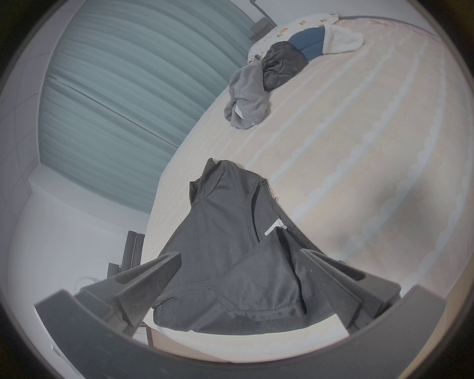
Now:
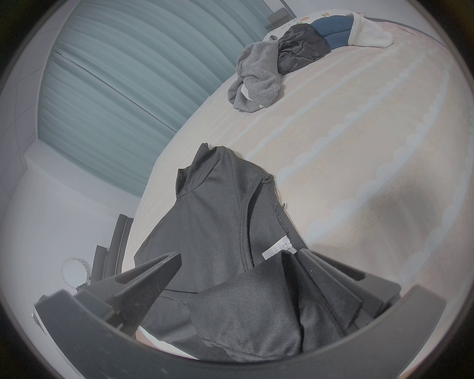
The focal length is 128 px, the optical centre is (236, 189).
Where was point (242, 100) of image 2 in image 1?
[237, 119]
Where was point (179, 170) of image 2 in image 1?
[190, 183]
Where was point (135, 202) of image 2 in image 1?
[144, 218]
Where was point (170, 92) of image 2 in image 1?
[167, 110]
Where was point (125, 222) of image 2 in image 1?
[135, 239]
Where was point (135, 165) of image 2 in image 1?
[140, 182]
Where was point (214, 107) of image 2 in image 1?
[212, 123]
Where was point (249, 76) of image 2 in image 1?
[241, 99]
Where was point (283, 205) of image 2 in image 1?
[275, 198]
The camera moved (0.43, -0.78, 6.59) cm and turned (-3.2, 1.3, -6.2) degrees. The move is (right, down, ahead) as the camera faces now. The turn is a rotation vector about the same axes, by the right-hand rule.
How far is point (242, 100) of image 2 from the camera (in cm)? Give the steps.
Match in image 1: (237, 119)
Lens distortion: too large to triangulate
Depth by eye ≈ 29.0 cm
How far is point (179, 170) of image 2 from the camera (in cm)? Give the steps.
Match in image 1: (190, 183)
Lens distortion: small
Corrected for the turn = (190, 183) rotated by (3.2, -1.3, 6.2) degrees = (188, 171)
Disparity in x = 188 − 179 = 9 px, too small to triangulate
Depth by eye ≈ 35.1 cm
